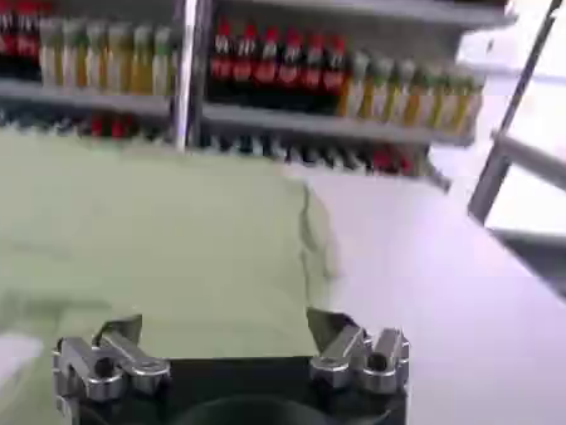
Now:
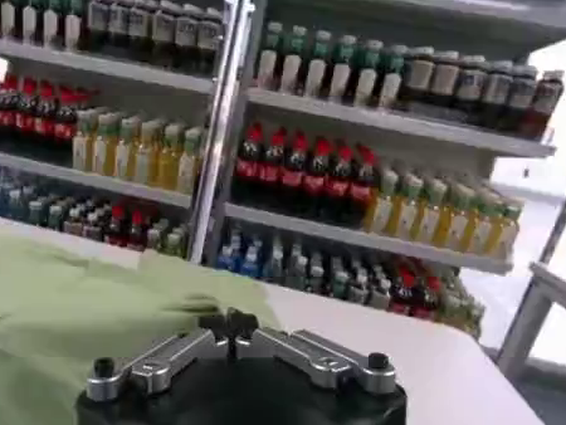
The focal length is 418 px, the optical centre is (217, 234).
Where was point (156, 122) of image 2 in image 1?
[123, 28]
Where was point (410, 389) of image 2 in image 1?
[390, 222]
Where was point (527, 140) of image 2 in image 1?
[493, 8]
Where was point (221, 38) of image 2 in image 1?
out of view
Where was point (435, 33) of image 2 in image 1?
out of view
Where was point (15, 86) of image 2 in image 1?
out of view
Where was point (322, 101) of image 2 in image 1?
out of view
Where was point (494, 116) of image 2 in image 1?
out of view
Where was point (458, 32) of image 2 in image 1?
out of view
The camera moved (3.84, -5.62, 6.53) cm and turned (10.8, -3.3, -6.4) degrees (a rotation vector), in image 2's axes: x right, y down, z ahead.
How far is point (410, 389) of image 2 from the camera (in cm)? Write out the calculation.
Match in image 1: (390, 222)
Lens distortion: small
Corrected for the turn = (390, 222) rotated by (-10.8, 3.3, 6.4) degrees = (418, 324)
Parallax in y = 324 - 389 = -65 px
Pixels from centre = 324 - 234 = 90 px
Depth = (focal length * move down - pixels from centre * move ahead) / parallax = (418 * (-5.62) - 90 * 6.53) / (-65) = (-2349.16 - 587.7) / (-65) = -2936.86 / (-65) = 45.2 cm
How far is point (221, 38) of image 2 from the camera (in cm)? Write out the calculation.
Match in image 1: out of view, so can't triangulate
Depth by eye ~ 120.1 cm
